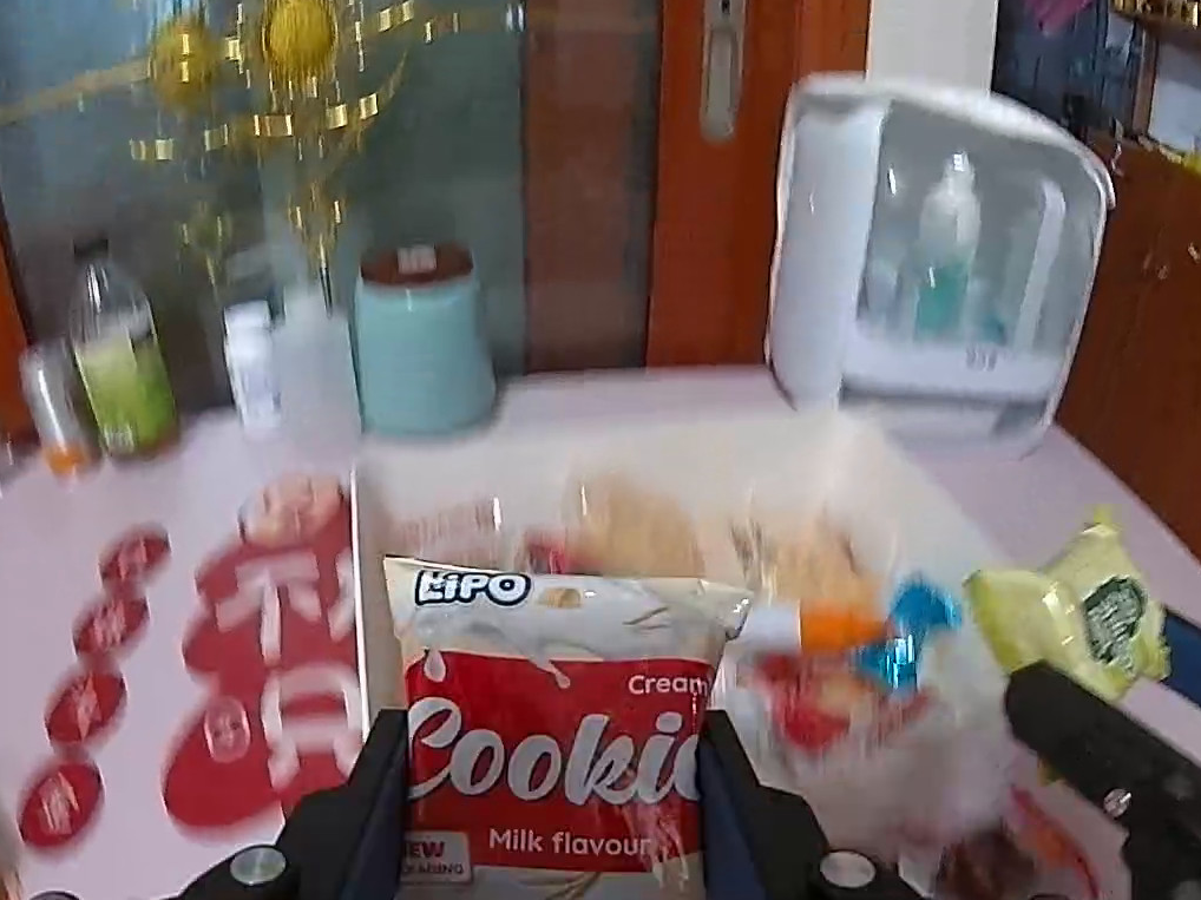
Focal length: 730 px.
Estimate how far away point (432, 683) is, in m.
0.113
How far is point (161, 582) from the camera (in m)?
0.437
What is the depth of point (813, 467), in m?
0.454
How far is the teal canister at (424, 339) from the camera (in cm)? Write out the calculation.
Physical size ≈ 9.8 cm
Edges: (355, 348), (483, 332)
Apparent size = √((483 - 355)² + (348 - 332)²) = 129 px
Depth = focal length · physical size / apparent size = 730 · 9.8 / 129 = 55.5 cm
